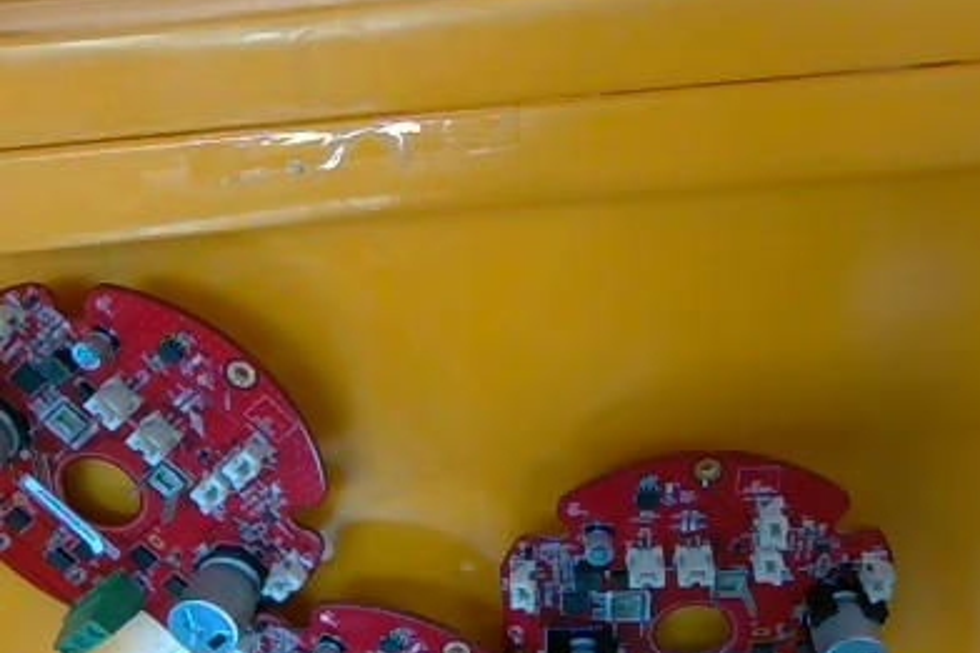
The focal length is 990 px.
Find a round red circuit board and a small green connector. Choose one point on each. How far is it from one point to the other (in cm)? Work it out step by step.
Round red circuit board: at (201, 436), depth ≈ 21.3 cm
Small green connector: at (111, 604), depth ≈ 22.6 cm
Difference across the image ≈ 4.9 cm
Depth difference = 22.6 - 21.3 = 1.3 cm
Straight-line distance = √(difference across the image² + depth difference²) = √(4.9² + 1.3²) = 5.1 cm
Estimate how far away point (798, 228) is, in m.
0.21
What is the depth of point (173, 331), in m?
0.20
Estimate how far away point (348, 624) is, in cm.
22.7
